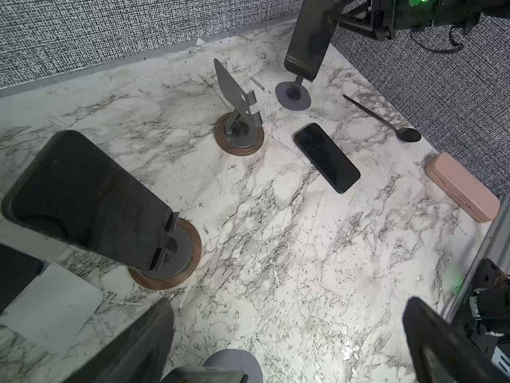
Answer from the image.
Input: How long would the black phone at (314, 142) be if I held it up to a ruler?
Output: 14.5 centimetres
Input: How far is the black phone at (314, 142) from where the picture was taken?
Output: 48.3 centimetres
